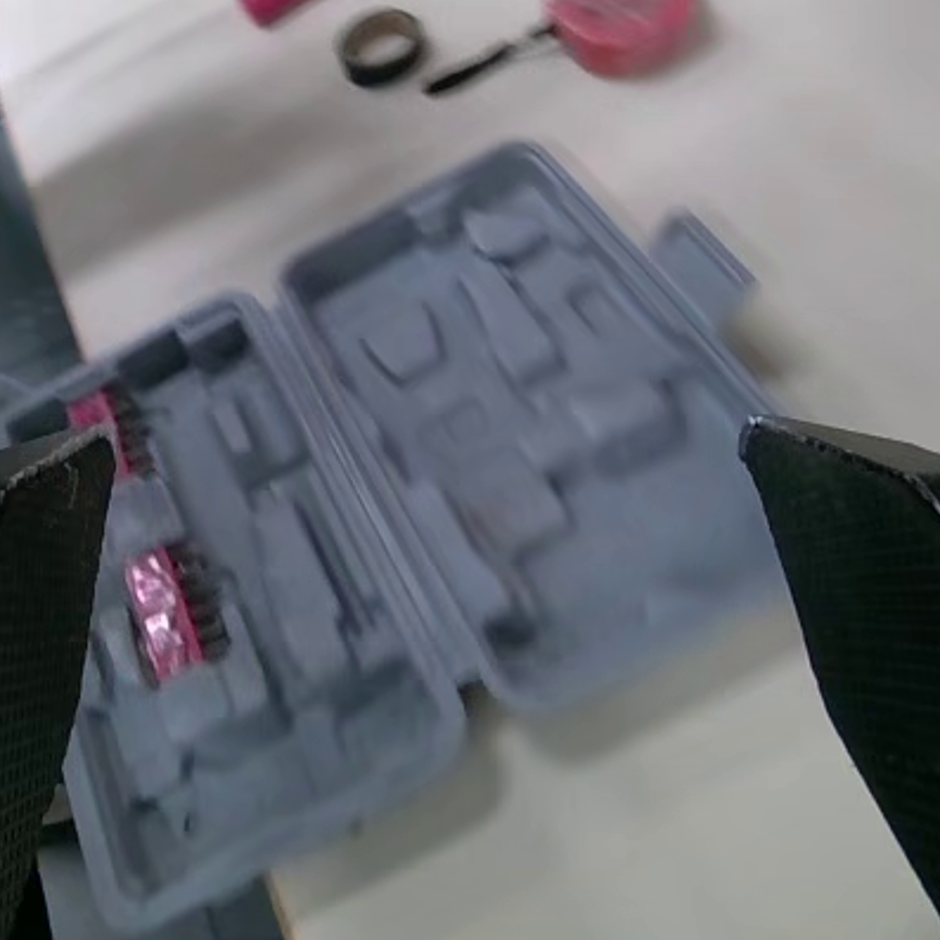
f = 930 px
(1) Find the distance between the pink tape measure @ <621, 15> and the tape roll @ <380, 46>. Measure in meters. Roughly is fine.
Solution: 0.12 m
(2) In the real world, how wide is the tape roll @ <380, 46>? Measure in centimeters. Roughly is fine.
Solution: 4 cm
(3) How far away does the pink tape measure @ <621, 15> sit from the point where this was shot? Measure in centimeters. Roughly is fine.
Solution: 40 cm
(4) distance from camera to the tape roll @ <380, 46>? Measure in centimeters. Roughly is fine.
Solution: 46 cm
